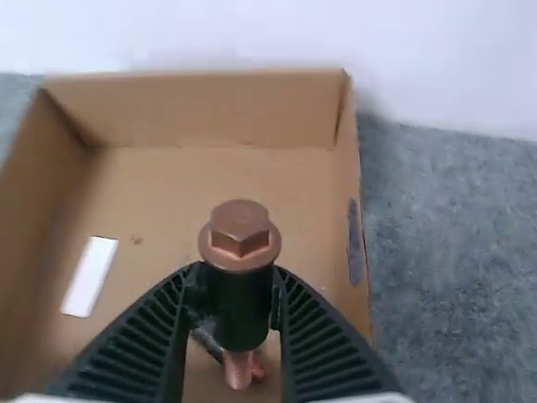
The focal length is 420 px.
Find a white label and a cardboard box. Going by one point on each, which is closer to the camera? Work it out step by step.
White label: pixel (86, 285), depth: about 25.7 cm
Cardboard box: pixel (129, 157), depth: about 30.7 cm
Comparison: 25.7 < 30.7
Answer: white label
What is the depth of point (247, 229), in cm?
10.1
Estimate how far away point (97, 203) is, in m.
0.291
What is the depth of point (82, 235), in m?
0.278
